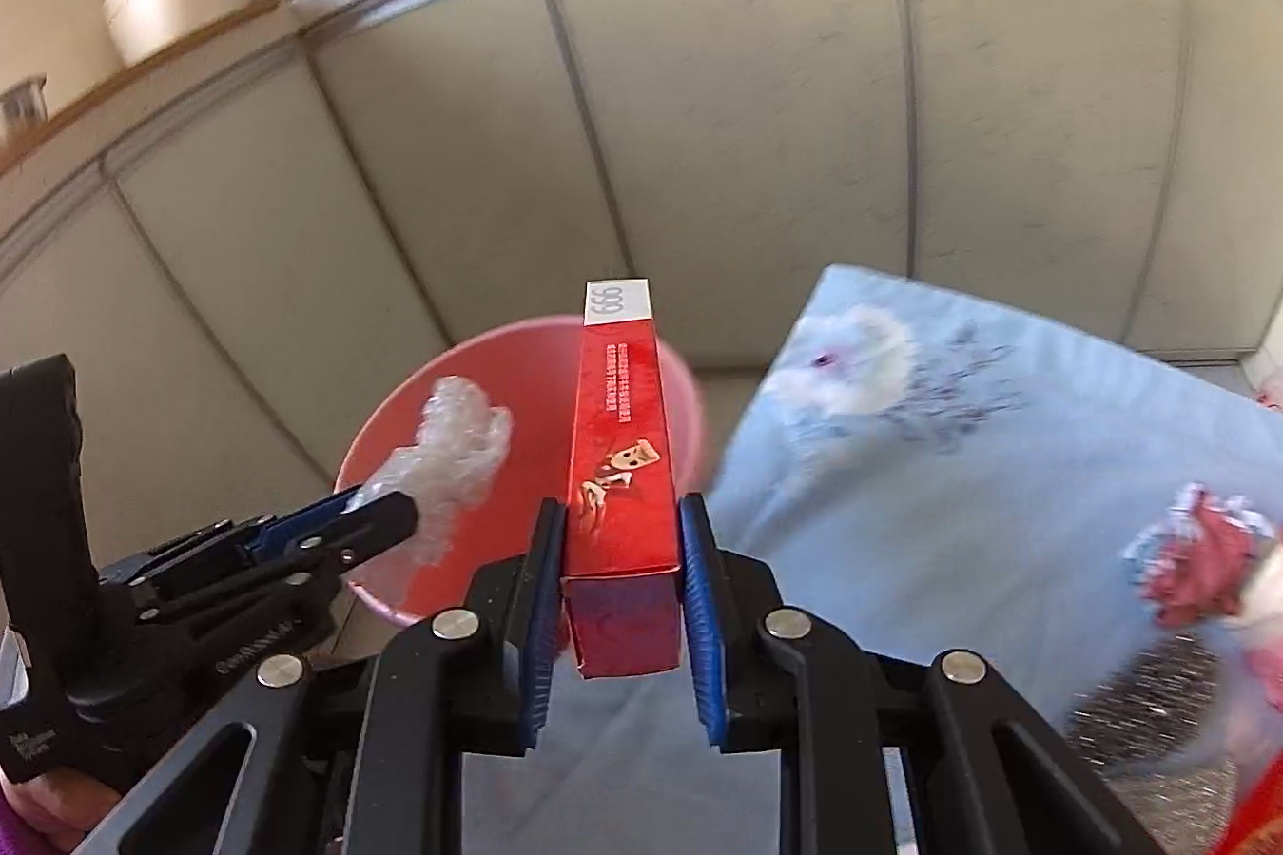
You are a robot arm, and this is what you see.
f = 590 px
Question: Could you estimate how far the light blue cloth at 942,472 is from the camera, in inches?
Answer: In this image, the depth of the light blue cloth at 942,472 is roughly 9.6 inches.

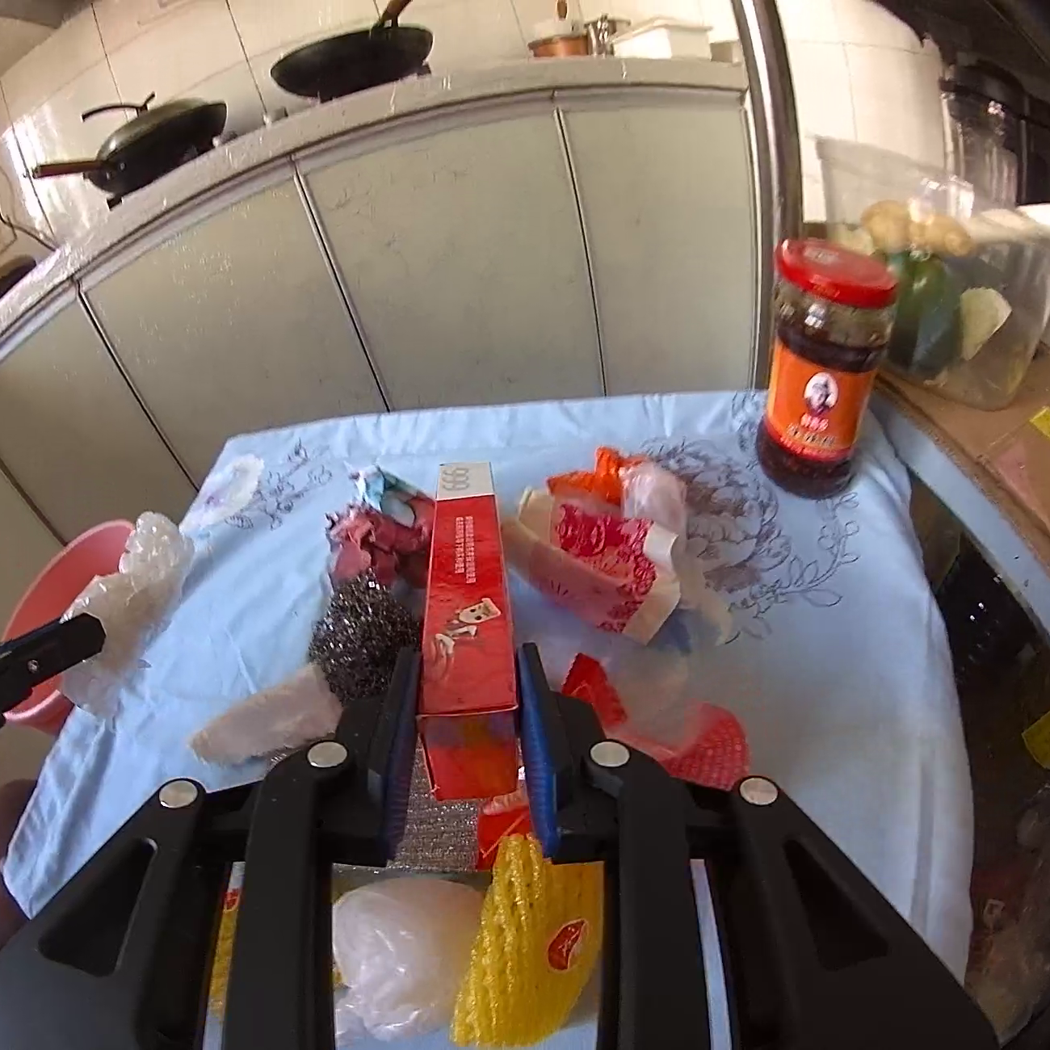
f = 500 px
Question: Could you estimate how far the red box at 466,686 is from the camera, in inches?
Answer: In this image, the depth of the red box at 466,686 is roughly 4.3 inches.

